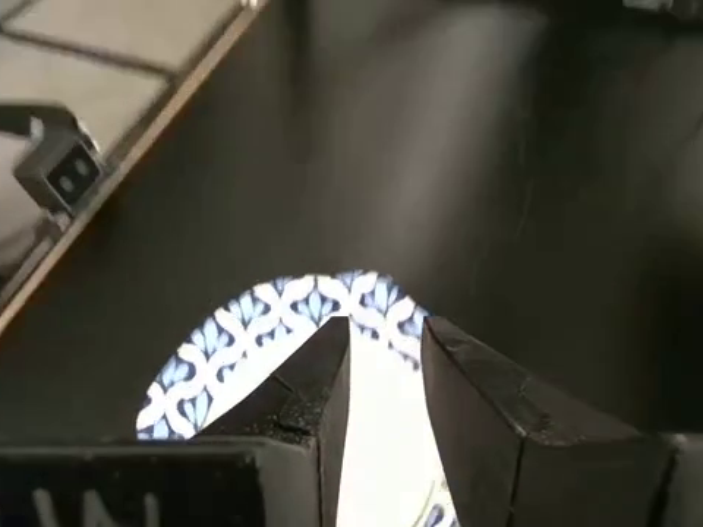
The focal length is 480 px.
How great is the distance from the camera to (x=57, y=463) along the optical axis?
34 mm

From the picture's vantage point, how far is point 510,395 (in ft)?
0.23

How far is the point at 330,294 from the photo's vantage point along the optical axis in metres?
0.28

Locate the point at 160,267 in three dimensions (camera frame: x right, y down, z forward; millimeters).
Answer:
(-137, 3, 340)

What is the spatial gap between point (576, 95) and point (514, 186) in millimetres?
151

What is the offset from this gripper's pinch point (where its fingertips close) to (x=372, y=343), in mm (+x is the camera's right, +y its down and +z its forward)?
(2, 28, 171)

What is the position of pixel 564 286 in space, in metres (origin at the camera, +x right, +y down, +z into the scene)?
(0.151, 0.016, 0.335)

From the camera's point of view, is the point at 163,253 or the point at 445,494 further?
the point at 163,253

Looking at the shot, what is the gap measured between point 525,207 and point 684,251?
12.1 centimetres

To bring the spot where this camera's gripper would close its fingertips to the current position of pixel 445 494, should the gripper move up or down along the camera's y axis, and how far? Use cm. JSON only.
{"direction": "down", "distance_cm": 9.5}

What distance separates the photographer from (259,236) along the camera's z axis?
356 millimetres

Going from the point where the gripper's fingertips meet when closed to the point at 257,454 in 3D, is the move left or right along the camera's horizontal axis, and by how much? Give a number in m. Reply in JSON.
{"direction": "left", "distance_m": 0.017}

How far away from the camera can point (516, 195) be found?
38.5cm

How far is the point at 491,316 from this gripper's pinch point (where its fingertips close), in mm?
228

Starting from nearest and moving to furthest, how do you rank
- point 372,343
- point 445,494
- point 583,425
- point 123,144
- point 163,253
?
point 583,425
point 445,494
point 372,343
point 163,253
point 123,144

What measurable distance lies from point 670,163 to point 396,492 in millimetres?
366

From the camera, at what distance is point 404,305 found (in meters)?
0.27

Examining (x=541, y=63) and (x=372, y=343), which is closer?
(x=372, y=343)

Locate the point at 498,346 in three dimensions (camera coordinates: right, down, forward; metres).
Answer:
(0.096, 0.054, 0.308)

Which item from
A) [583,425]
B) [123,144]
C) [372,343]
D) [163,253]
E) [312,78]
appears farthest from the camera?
[312,78]

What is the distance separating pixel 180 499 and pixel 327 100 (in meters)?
0.45

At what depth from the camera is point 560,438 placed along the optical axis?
0.06m

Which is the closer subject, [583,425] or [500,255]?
[583,425]

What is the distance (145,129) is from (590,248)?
38.5cm

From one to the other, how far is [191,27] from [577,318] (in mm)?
2271

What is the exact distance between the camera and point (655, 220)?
1.225ft

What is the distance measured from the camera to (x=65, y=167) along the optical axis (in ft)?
1.11
